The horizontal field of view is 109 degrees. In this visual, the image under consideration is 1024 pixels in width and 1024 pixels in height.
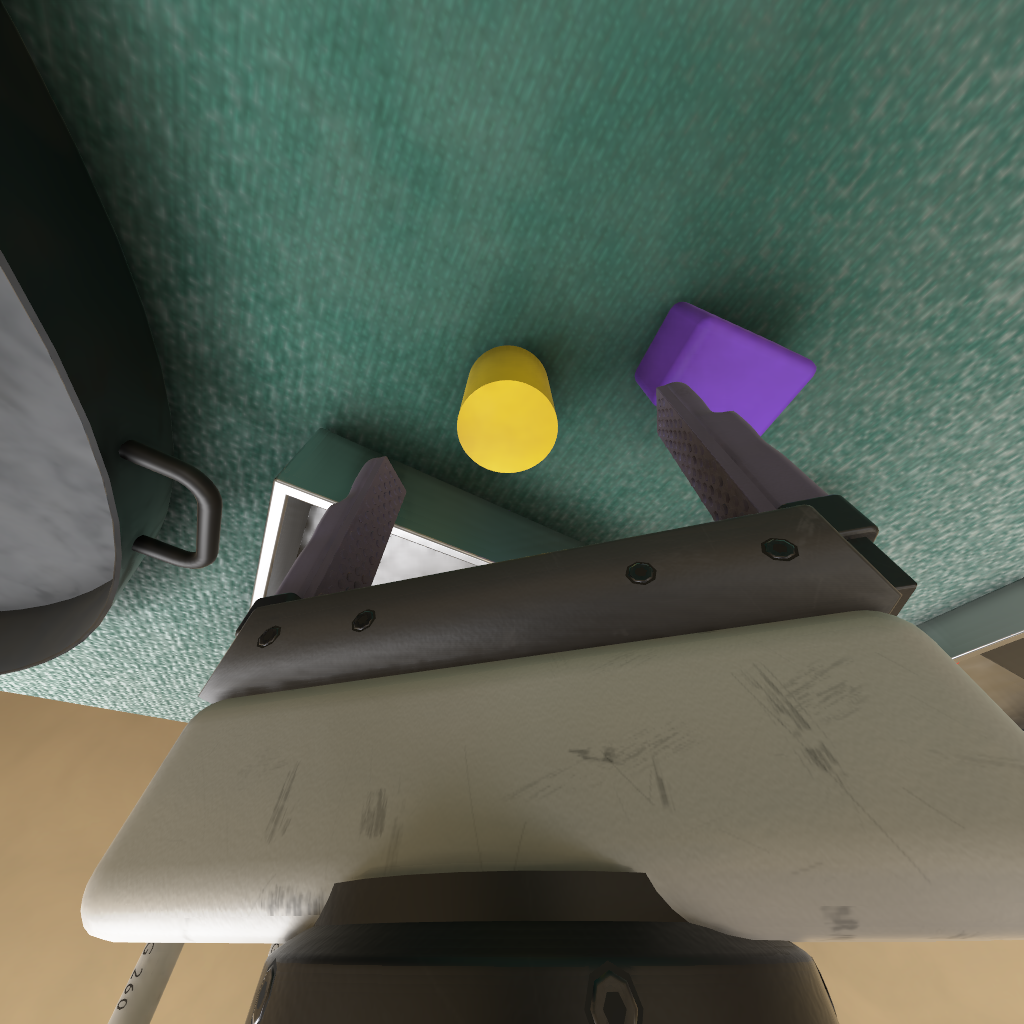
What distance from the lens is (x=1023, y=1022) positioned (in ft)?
3.555

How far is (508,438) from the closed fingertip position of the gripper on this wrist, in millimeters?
12

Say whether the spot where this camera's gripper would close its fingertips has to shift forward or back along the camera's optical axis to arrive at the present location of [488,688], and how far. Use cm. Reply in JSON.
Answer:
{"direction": "back", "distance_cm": 10.0}

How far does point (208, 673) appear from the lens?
0.396m

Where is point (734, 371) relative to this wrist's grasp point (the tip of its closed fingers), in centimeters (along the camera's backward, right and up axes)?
(-0.2, 9.1, 3.1)

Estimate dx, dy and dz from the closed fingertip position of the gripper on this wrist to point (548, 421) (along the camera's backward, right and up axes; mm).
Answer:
(-5, 13, 11)

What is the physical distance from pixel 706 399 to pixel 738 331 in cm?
2.8

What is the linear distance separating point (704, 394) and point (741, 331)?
2.6 cm

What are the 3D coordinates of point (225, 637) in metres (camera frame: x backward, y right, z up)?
(-0.351, -0.278, -0.122)

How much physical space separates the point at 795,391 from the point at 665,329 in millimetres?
62

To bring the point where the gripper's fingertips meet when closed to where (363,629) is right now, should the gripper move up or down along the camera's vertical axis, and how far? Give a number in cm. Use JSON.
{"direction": "down", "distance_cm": 4.9}

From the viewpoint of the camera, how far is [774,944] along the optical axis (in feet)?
0.111

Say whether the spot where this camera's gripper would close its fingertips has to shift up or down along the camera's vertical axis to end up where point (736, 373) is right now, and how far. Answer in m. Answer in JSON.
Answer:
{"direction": "up", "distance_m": 0.030}

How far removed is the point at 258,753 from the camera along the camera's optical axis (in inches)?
2.06

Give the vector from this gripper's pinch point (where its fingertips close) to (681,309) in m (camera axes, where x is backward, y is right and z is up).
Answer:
(-0.010, 0.073, 0.062)

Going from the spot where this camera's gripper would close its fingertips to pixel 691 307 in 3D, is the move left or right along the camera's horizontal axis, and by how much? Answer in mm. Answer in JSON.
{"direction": "right", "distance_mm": 75}

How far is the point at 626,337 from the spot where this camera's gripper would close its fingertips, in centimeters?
8.6

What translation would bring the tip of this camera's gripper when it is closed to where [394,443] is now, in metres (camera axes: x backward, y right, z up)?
(-0.068, -0.074, 0.013)

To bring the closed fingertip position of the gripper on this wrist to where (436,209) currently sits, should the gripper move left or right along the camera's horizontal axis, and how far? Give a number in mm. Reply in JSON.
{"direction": "left", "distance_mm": 34}

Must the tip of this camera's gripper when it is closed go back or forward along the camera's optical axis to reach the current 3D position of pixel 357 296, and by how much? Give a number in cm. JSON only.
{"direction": "forward", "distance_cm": 1.9}
